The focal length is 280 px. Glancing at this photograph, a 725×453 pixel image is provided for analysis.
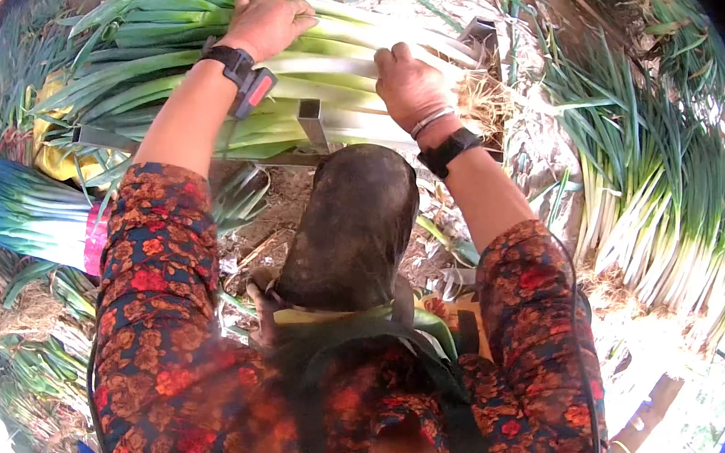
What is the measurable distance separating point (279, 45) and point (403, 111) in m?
0.165

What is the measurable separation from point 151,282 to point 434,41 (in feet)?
1.728

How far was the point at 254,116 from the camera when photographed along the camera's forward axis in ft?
1.175

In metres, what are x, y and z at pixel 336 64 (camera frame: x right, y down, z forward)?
(-0.031, -0.208, 0.313)

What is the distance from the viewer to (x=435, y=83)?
0.289 meters

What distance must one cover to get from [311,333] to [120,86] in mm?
484

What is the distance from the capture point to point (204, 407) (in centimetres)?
11.1

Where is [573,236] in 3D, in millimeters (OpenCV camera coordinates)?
(743, 23, 768)

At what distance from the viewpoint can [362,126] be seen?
1.667 ft

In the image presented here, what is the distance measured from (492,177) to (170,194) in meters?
0.302

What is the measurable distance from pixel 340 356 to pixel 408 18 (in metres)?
0.910

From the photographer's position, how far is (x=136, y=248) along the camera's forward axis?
14.8 cm

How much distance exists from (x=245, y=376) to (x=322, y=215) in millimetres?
183

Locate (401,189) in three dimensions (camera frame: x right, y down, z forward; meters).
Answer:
(0.040, -0.038, 0.283)

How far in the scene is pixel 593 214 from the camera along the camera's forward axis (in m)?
0.712

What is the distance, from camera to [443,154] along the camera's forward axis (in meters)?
0.289

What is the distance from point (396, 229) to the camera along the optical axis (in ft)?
0.990

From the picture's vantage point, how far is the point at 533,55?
701 millimetres
